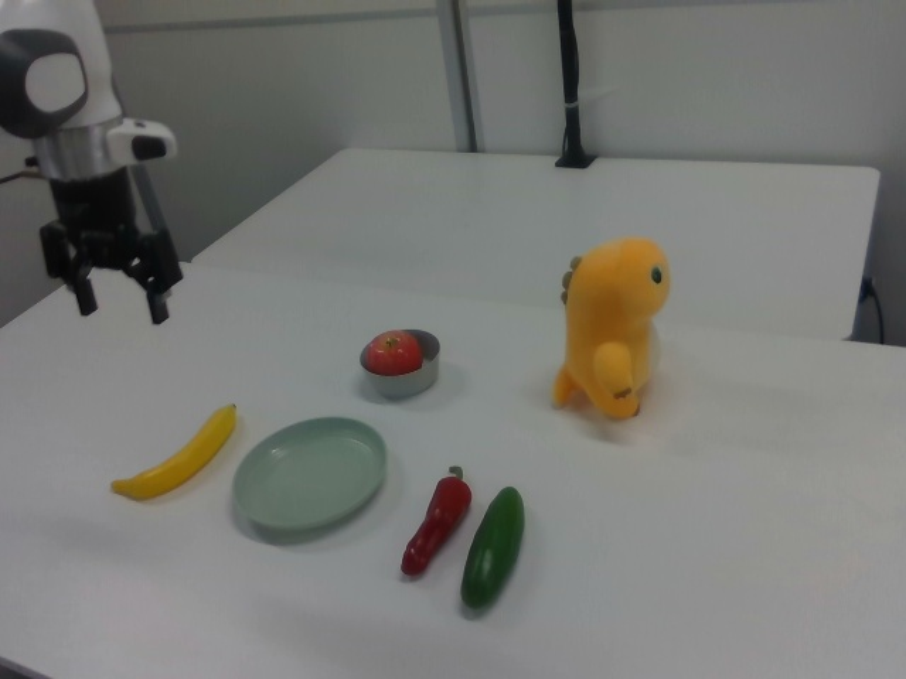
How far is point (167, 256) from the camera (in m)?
0.891
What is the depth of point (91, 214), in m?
0.850
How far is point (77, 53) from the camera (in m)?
0.760
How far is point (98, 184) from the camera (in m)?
0.845
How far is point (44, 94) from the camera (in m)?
0.726
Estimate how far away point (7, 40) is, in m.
0.704
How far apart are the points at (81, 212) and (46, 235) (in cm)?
8.6
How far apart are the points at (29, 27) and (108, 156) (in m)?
0.138
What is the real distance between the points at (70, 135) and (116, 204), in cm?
8.1
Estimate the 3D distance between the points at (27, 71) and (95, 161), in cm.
12.9
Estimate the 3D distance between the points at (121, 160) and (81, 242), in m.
0.113
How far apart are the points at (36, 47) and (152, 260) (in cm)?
23.4
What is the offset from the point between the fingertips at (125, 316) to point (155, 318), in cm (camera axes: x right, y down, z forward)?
4.2, 0.4, -2.7
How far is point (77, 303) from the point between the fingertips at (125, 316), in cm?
5.6
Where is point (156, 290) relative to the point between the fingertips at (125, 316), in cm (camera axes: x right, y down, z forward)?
4.8, -2.6, -4.1
